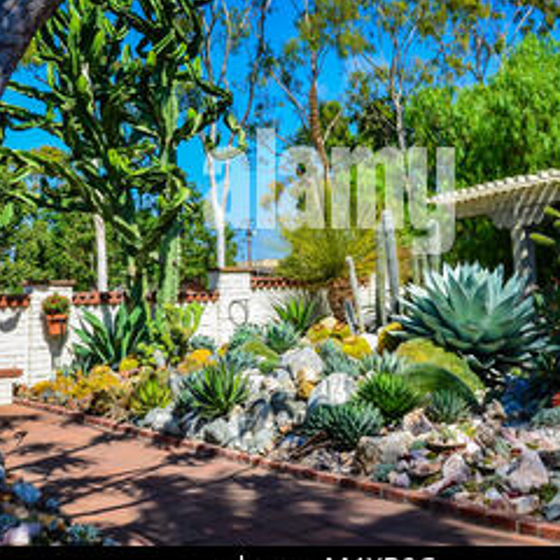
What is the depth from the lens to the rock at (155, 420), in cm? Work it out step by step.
Edges: (140, 422), (173, 422)
True size across the view ≈ 34.5 cm
Apparent size = 173 − 140 = 33 px
Focal length ≈ 700 px
Distance from the camera = focal length × true size ÷ apparent size = 700 × 34.5 ÷ 33 = 731.8 cm
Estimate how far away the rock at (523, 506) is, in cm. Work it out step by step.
Edges: (510, 505), (540, 505)
True size across the view ≈ 17.5 cm
Apparent size = 540 − 510 = 30 px
Distance from the camera = focal length × true size ÷ apparent size = 700 × 17.5 ÷ 30 = 408.3 cm
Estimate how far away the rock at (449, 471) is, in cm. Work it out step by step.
Edges: (464, 453), (435, 495)
True size across the view ≈ 34.2 cm
Apparent size = √((464 − 435)² + (495 − 453)²) = 51 px
Distance from the camera = focal length × true size ÷ apparent size = 700 × 34.2 ÷ 51 = 469.4 cm
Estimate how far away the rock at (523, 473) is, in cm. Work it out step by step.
Edges: (514, 448), (538, 490)
True size across the view ≈ 30.7 cm
Apparent size = √((538 − 514)² + (490 − 448)²) = 48 px
Distance from the camera = focal length × true size ÷ apparent size = 700 × 30.7 ÷ 48 = 447.7 cm
